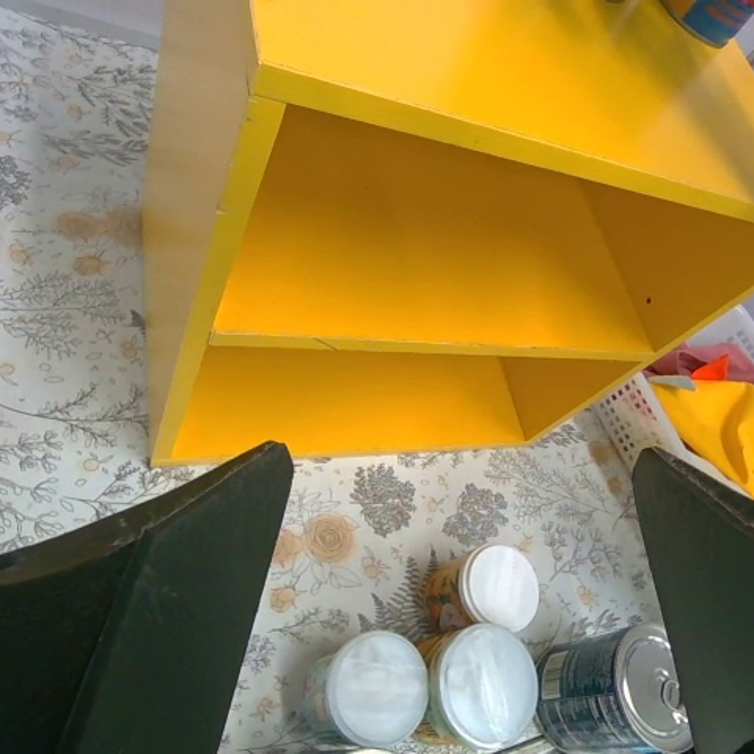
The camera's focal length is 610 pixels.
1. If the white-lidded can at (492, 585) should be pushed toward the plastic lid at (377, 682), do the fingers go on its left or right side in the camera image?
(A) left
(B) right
B
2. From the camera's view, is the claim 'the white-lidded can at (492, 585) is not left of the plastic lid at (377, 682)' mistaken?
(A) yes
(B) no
B
